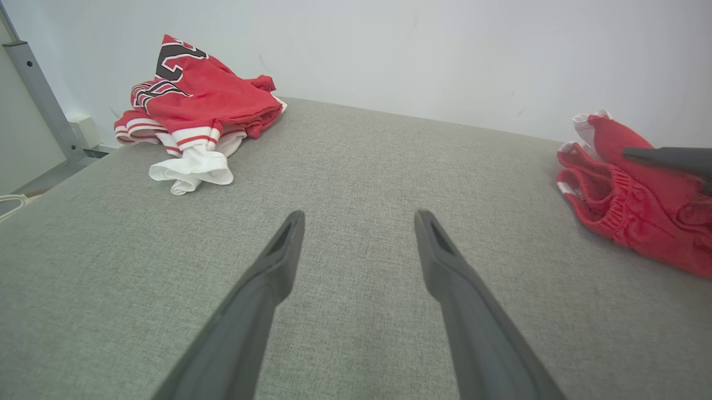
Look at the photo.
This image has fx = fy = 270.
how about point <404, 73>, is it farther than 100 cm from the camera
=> No.
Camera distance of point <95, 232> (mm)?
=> I'd say 204 mm.
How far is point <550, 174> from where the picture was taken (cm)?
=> That's 31.3 cm.
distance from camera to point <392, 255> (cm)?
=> I'd estimate 20.5 cm.
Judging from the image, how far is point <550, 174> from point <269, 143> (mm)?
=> approx 336 mm
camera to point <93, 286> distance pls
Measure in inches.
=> The depth is 6.8 in.
